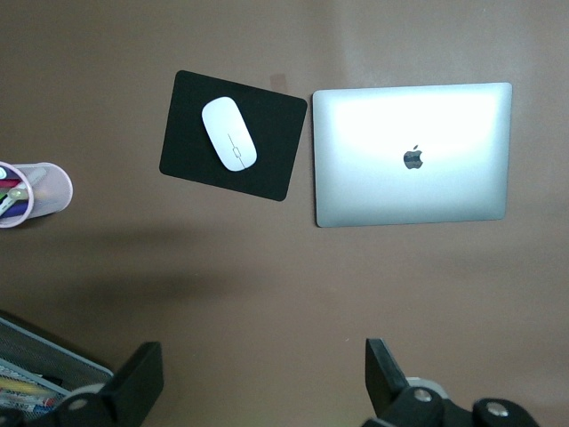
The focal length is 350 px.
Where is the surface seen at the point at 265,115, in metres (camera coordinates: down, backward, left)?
(-0.158, -0.532, 0.034)

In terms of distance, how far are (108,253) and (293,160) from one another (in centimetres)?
34.3

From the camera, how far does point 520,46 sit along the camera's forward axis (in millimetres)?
513

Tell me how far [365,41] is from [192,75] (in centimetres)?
26.6

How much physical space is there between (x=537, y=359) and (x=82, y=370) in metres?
0.776

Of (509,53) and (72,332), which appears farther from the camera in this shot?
(72,332)

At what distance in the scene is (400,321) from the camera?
58.7 cm

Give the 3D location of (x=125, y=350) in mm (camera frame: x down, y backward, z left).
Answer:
(234, -598, 283)

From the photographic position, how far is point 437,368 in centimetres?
60.1

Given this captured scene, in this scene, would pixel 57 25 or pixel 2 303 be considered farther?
pixel 2 303

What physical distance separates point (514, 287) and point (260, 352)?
1.459 feet

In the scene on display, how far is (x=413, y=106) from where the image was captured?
1.717ft

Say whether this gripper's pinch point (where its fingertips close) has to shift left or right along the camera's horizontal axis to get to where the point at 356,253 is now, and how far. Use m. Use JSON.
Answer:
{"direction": "right", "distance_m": 0.125}

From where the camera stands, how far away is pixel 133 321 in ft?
1.933

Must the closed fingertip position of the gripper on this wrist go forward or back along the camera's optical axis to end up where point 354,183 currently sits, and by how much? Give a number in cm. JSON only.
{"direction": "forward", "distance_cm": 37.8}

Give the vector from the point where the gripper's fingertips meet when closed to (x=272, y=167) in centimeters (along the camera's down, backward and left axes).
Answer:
(-14.1, -38.1, 1.3)

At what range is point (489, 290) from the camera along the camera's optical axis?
57.7 cm

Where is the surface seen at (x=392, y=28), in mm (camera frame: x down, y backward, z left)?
(-282, -510, -157)

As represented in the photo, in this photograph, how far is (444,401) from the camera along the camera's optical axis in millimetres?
103

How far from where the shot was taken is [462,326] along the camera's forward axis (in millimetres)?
588

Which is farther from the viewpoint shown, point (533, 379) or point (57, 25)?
point (533, 379)

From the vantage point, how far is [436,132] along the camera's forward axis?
0.529 meters

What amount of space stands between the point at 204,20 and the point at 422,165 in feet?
1.306

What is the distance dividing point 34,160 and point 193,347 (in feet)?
1.314

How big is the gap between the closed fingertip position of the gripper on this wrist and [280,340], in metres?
0.455
